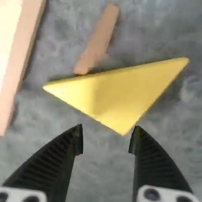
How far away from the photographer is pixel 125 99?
0.129 meters

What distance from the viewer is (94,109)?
0.435 feet

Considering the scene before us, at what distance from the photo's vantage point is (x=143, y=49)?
4.90 inches

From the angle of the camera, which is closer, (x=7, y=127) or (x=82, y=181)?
(x=7, y=127)

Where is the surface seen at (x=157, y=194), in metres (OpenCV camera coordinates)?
(0.022, 0.036, 0.074)

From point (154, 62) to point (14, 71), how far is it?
3.56 inches

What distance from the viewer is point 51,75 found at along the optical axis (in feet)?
0.435

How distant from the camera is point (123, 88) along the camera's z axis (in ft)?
0.412

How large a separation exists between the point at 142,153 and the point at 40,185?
52mm

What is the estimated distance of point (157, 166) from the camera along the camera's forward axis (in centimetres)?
9.0

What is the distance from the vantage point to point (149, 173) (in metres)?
0.086

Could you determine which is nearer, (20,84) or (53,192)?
(53,192)

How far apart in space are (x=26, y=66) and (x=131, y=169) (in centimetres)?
11.8

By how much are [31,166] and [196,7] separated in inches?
4.98

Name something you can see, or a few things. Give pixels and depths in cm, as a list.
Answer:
- yellow triangle (117, 94): 12.8 cm

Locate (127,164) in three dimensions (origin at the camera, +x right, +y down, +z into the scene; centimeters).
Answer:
(2.3, 5.4, 16.2)

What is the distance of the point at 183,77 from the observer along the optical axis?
0.429 feet
